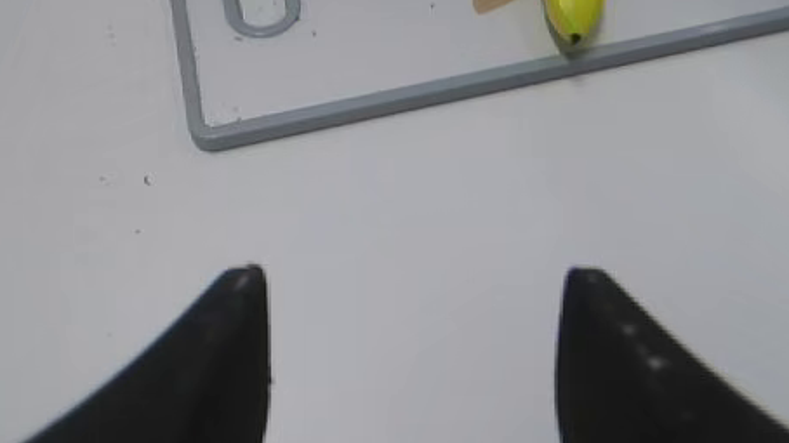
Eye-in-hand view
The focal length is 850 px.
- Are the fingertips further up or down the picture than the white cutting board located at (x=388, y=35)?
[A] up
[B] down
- B
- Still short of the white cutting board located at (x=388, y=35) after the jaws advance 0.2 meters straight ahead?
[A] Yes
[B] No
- A
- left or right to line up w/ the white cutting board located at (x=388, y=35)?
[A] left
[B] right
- A
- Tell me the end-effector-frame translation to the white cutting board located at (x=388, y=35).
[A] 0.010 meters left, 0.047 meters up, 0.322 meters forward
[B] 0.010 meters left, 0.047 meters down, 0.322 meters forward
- B
